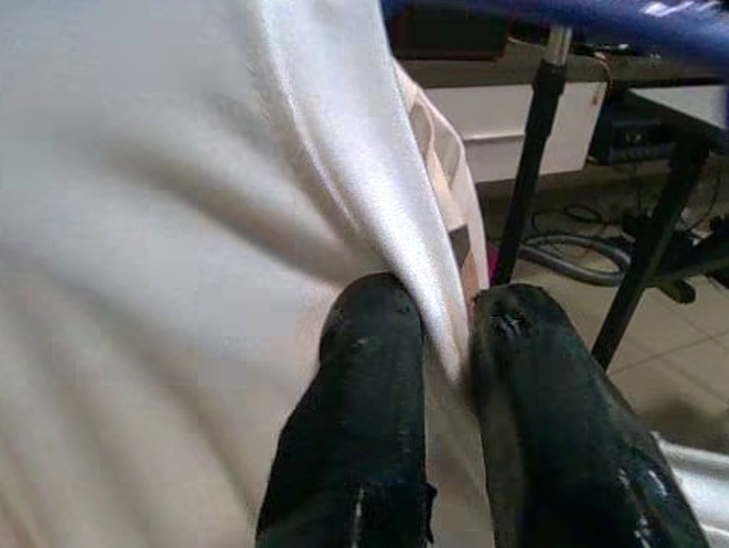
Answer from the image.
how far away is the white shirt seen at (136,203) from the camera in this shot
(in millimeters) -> Approximately 105 millimeters.
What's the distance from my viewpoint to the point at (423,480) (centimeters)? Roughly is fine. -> About 6 centimeters.
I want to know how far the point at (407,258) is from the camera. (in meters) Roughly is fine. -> About 0.09 meters from the camera.
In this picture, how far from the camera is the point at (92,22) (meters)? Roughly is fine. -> It's roughly 0.10 meters from the lens.
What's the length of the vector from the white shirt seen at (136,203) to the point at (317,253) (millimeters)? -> Roughly 32 millimeters.
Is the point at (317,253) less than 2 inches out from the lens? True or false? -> false
